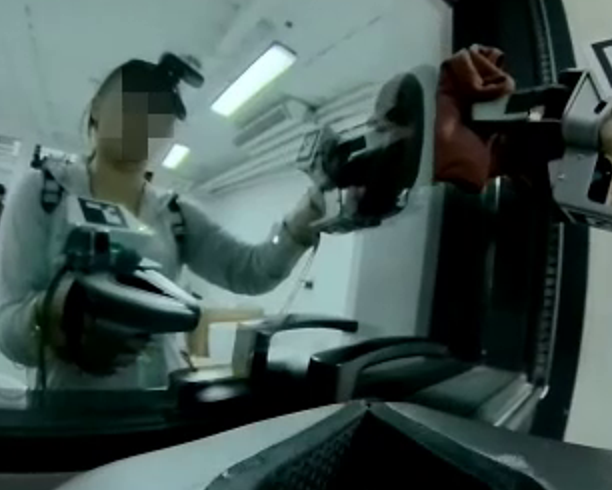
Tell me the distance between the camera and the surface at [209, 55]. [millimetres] Estimated at 2224 mm.
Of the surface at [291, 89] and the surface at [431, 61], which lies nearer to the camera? That's the surface at [431, 61].
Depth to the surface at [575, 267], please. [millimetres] It's roughly 311 mm from the lens.
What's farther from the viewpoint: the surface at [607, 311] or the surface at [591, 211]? Looks like the surface at [607, 311].
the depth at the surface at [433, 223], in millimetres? Looks like 480 mm.
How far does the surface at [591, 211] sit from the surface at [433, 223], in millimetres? Best guess: 320 mm.
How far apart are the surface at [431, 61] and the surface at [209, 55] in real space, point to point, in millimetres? Close to 2292 mm.
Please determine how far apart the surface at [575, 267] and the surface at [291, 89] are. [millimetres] The distance is about 2784 mm.
